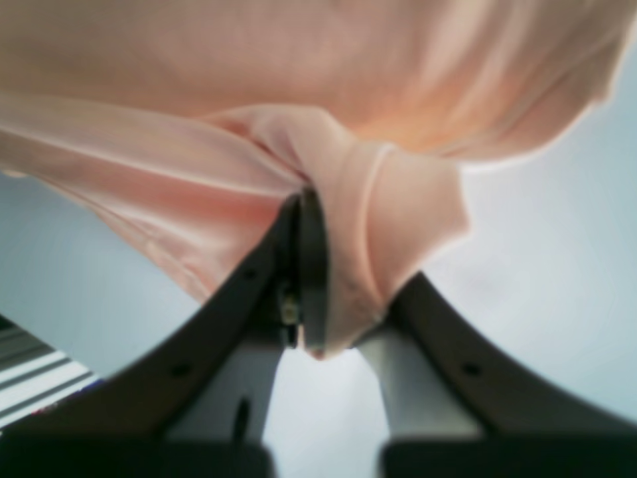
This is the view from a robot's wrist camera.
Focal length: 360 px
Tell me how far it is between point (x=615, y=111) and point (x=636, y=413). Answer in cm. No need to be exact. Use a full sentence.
Point (x=615, y=111) and point (x=636, y=413) sit about 15 cm from each other.

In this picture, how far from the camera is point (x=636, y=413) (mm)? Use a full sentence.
The distance from the camera to point (x=636, y=413) is 175 mm.

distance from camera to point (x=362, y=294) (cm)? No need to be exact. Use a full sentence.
The distance from the camera to point (x=362, y=294) is 9 cm.

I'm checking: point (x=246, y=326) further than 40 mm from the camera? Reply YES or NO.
YES.

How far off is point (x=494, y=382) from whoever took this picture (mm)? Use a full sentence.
From the lens, point (x=494, y=382) is about 56 mm away.

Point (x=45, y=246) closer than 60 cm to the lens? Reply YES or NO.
YES.

